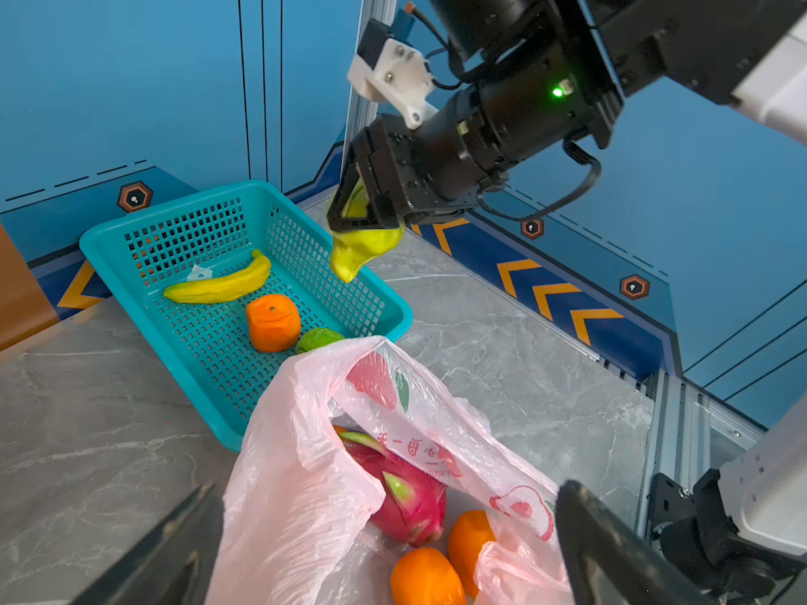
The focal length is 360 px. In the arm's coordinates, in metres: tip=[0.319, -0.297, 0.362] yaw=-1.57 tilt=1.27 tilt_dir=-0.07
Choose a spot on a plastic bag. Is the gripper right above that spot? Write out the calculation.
Plastic bag: at (288, 511)
Where the gripper would land: below the picture
Offset right in the picture ~ -0.029 m
Offset up in the picture ~ 0.054 m
Picture right, in the arm's axes = (cos(yaw), sin(yaw)) = (cos(-1.57), sin(-1.57)) = (0.001, -1.000)
Picture up, in the arm's axes = (-sin(yaw), cos(yaw)) = (1.000, 0.001)
Move = offset right * picture right + offset up * picture up = -0.029 * (0.001, -1.000) + 0.054 * (1.000, 0.001) = (0.054, 0.029) m
Goal = tip + move = (0.319, -0.297) + (0.054, 0.029) = (0.373, -0.268) m
Distance to move = sqrt(0.054**2 + 0.029**2) = 0.061 m
Lined up (within 0.02 m)? 0.061 >= 0.02, so no
